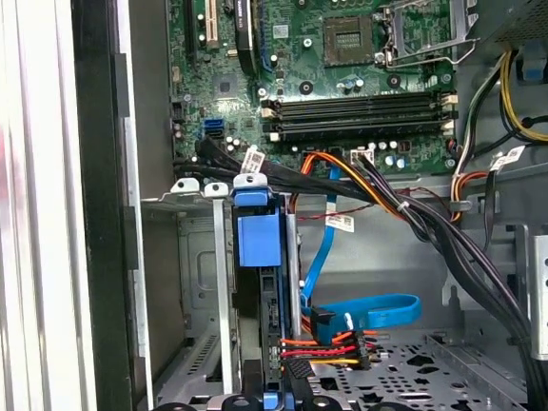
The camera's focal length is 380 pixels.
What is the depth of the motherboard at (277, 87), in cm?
33.0
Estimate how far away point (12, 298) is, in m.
0.38
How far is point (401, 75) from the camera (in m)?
0.32
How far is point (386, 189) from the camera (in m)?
0.27
